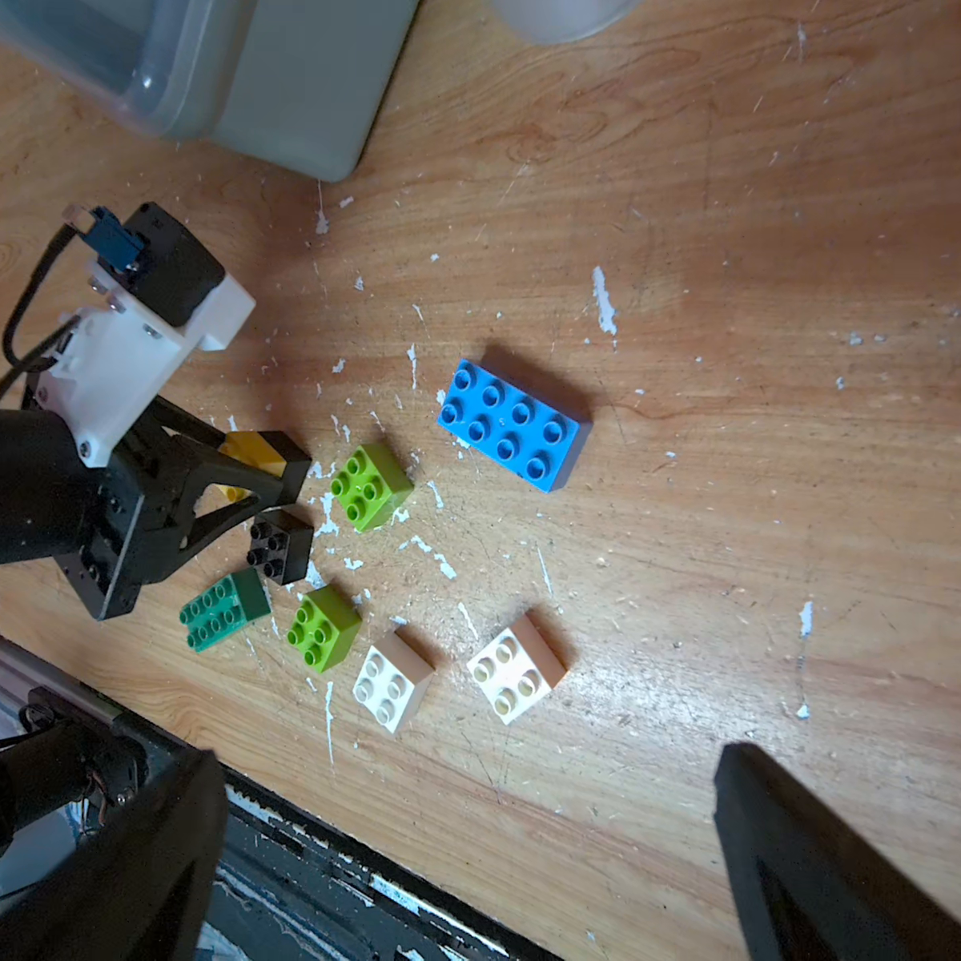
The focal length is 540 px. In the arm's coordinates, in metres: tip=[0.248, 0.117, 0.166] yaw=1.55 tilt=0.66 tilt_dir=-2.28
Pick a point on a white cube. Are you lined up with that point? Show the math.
White cube: pixel (513, 669)
Where the gripper would land, going straight down: (659, 578)
Offset right in the image ≈ -0.059 m
Offset up in the image ≈ -0.043 m
Image right, in the arm's axes = (cos(yaw), sin(yaw)) = (cos(1.55), sin(1.55)) = (0.021, 1.000)
Image up, in the arm's axes = (-sin(yaw), cos(yaw)) = (-1.000, 0.021)
Move = offset right × image right + offset up × image up = -0.059 × (0.021, 1.000) + (-0.043) × (-1.000, 0.021) = (0.042, -0.060) m
New position = tip + move = (0.248, 0.117) + (0.042, -0.060) = (0.290, 0.057) m
Distance to move = √(0.042² + (-0.060)²) = 0.073 m
Lined up (within 0.02 m)? 0.073 ≥ 0.02, so no
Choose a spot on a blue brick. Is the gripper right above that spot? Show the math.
Blue brick: pixel (508, 425)
Where the gripper would land, going straight down: (659, 578)
Offset right in the image ≈ -0.061 m
Offset up in the image ≈ 0.060 m
Image right, in the arm's axes = (cos(yaw), sin(yaw)) = (cos(1.55), sin(1.55)) = (0.021, 1.000)
Image up, in the arm's axes = (-sin(yaw), cos(yaw)) = (-1.000, 0.021)
Move = offset right × image right + offset up × image up = -0.061 × (0.021, 1.000) + 0.060 × (-1.000, 0.021) = (-0.061, -0.060) m
New position = tip + move = (0.248, 0.117) + (-0.061, -0.060) = (0.187, 0.057) m
Distance to move = √((-0.061)² + (-0.060)²) = 0.086 m
Lined up (within 0.02 m)? 0.086 ≥ 0.02, so no
